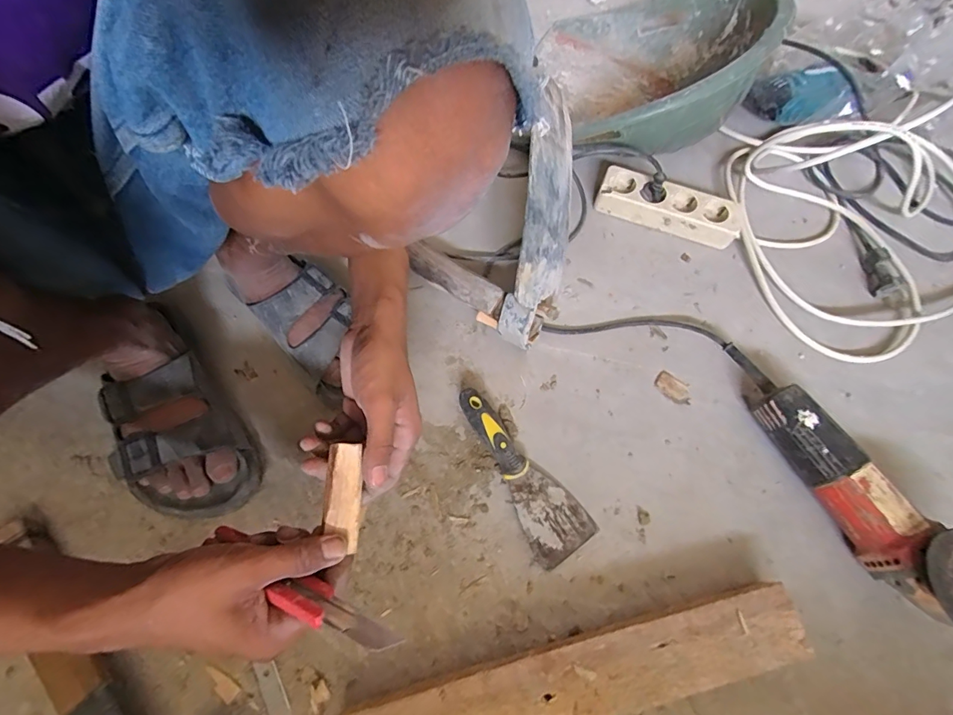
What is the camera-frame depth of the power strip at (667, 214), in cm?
63.7
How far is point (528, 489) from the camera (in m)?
0.448
